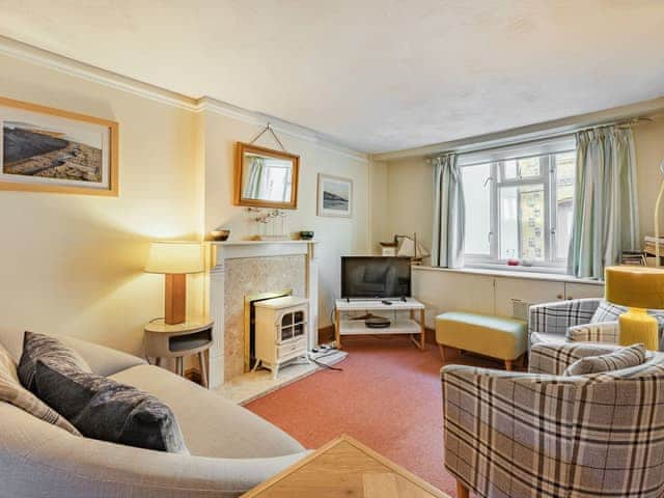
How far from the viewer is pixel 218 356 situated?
2.86m

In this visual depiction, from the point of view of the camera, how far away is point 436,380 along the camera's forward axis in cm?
299

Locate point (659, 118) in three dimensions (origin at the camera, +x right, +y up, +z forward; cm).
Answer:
(284, 113, 295)

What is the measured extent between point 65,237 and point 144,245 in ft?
1.63

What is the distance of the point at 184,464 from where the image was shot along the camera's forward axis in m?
0.81

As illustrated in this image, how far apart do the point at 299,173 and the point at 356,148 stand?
1.14 meters

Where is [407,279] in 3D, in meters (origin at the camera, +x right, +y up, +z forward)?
(0.91, -0.37, 4.10)

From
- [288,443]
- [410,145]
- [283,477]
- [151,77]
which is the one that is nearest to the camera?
[283,477]

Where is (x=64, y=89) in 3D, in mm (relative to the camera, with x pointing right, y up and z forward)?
(-1740, 1037, 2215)

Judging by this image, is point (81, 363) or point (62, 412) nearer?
point (62, 412)

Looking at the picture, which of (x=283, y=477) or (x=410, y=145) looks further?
(x=410, y=145)

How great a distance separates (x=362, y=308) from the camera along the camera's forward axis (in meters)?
3.79

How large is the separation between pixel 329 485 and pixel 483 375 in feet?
2.66

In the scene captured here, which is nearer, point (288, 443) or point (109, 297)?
point (288, 443)

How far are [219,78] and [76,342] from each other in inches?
75.7

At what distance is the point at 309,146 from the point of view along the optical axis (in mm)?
3709

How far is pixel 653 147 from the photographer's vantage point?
3.00 metres

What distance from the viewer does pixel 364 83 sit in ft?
8.13

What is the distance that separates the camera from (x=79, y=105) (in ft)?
7.48

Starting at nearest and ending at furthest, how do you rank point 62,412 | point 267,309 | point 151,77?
point 62,412
point 151,77
point 267,309

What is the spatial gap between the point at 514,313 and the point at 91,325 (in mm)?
3696

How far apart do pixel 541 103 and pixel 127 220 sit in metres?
3.43

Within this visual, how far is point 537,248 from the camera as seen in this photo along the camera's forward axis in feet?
12.3
